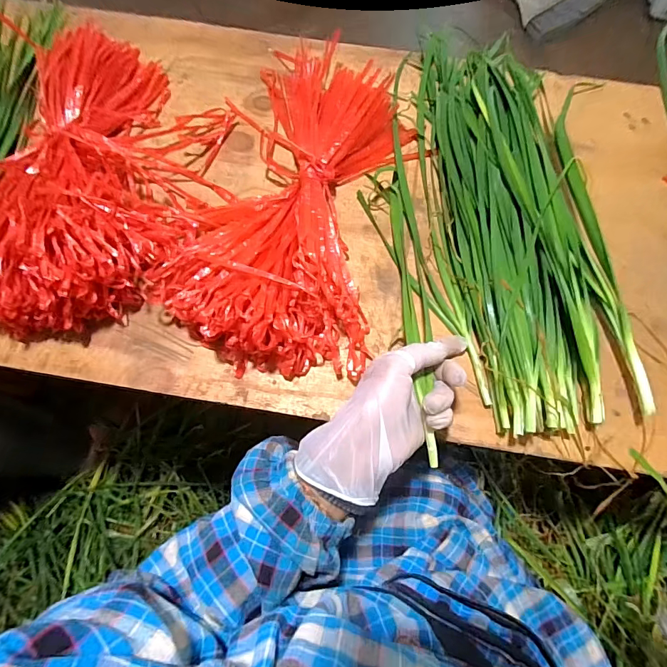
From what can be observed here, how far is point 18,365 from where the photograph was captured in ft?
1.215

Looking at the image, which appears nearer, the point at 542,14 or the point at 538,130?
the point at 538,130

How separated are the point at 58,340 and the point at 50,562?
0.595 metres

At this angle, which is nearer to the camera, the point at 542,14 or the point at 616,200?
the point at 616,200

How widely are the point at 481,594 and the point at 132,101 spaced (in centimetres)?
60.4

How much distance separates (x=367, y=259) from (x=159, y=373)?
22.4 centimetres

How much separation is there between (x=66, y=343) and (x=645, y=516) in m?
0.727

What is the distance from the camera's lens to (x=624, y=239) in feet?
1.413

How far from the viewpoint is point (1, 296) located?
331 mm

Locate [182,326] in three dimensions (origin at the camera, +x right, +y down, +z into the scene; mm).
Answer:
(-142, -6, 386)

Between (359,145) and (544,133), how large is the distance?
0.616ft

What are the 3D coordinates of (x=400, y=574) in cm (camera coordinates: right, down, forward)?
(5.8, 20.8, 35.3)

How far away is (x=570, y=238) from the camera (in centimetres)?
38.1

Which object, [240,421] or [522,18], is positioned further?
[522,18]

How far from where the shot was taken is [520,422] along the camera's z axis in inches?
13.17

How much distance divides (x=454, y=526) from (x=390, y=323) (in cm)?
19.9

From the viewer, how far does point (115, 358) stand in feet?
1.223

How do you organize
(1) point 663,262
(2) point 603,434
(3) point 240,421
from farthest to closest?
1. (3) point 240,421
2. (1) point 663,262
3. (2) point 603,434

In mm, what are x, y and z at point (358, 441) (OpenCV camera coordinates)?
(18, 75, 284)

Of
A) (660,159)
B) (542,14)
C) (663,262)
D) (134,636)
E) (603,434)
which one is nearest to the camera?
(134,636)

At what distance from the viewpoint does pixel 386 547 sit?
0.385m

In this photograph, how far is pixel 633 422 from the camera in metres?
0.366

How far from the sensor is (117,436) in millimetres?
850
